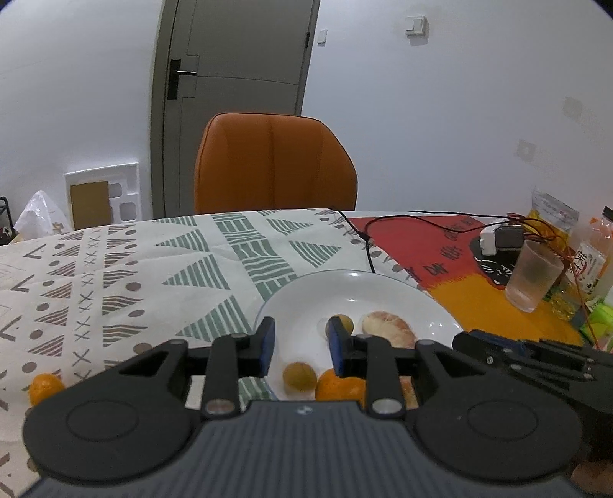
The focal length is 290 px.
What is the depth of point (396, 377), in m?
0.072
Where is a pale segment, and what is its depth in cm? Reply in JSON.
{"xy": [389, 328], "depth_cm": 27.5}
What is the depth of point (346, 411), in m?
0.058
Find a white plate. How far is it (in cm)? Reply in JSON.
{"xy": [367, 279], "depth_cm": 31.7}
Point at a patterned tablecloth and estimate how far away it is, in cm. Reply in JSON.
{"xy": [153, 275], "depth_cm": 31.2}
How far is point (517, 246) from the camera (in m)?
0.485
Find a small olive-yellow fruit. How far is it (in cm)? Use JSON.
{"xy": [300, 377], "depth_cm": 20.6}
